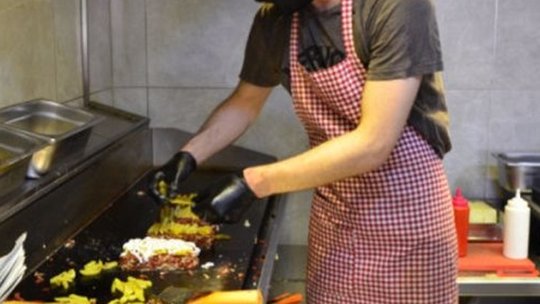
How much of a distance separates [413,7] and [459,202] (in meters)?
1.08

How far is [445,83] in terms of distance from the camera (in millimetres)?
2937

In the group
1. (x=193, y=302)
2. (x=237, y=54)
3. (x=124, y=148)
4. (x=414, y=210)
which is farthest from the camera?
(x=237, y=54)

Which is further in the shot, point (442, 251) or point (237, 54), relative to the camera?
point (237, 54)

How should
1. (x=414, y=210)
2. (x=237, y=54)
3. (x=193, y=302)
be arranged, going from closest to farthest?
(x=193, y=302) < (x=414, y=210) < (x=237, y=54)

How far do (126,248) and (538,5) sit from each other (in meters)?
1.97

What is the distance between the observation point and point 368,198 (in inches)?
68.0

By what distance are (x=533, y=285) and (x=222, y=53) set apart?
1.49 meters

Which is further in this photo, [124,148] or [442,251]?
[124,148]

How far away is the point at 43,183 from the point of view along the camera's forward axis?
1.77 m

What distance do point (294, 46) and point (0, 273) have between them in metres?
0.91

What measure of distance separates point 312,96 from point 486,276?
1.00 meters

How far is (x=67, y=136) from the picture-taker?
181cm

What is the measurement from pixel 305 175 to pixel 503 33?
1699mm

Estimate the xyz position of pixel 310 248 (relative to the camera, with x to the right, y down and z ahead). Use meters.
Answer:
(0.11, 0.26, 1.91)

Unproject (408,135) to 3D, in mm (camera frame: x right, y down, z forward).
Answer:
(330, -41, 1692)

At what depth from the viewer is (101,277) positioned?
168 centimetres

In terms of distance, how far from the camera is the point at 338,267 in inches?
70.6

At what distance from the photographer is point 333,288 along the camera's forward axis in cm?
182

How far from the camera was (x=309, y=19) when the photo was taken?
1.69 meters

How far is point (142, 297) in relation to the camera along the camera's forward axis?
154cm

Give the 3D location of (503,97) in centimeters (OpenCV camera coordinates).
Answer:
(96, -23, 294)

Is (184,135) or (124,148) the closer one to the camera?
(124,148)
